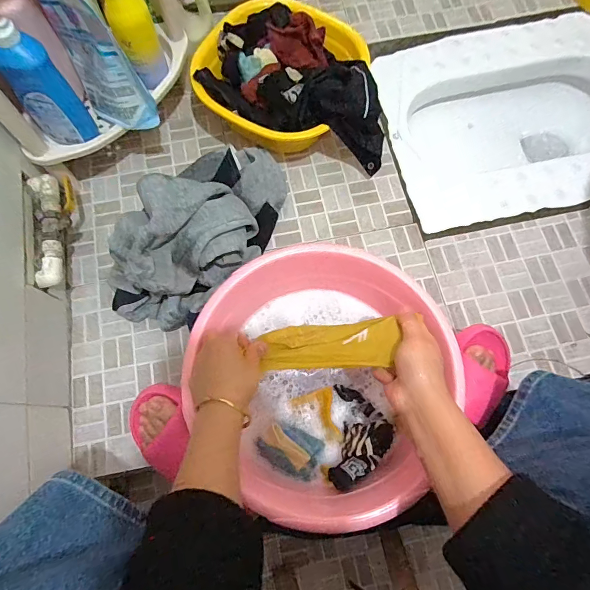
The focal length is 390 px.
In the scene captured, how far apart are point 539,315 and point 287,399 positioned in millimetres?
418

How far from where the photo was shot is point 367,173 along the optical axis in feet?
2.286

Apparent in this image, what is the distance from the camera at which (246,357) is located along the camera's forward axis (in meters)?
0.454

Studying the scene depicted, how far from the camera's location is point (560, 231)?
0.674 m

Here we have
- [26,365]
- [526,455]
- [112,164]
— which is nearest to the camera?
[526,455]

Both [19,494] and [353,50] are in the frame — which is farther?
[353,50]

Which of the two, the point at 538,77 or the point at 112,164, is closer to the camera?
the point at 112,164

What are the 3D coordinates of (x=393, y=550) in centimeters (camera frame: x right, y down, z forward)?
(15.5, 40.4, 61.9)

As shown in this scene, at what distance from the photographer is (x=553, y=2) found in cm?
77.9

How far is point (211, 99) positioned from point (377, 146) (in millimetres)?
277

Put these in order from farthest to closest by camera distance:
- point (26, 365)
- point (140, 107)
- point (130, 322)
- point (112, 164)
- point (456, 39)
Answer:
point (456, 39) → point (112, 164) → point (130, 322) → point (140, 107) → point (26, 365)

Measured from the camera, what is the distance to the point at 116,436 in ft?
1.873

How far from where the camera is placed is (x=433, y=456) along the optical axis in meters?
0.374

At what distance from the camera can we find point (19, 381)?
0.482 metres

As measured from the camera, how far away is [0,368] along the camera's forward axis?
45.7cm

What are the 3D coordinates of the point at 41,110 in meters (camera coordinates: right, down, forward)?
(-0.348, -0.253, 0.528)

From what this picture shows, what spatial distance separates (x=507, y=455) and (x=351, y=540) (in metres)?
0.380

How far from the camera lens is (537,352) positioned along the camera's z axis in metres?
0.616

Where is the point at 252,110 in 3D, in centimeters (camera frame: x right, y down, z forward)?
(-7.0, -29.8, 63.5)

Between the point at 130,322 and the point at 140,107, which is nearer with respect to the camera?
the point at 140,107

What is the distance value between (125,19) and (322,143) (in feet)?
1.154

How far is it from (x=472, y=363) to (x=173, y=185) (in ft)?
1.520

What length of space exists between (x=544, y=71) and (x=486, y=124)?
133 millimetres
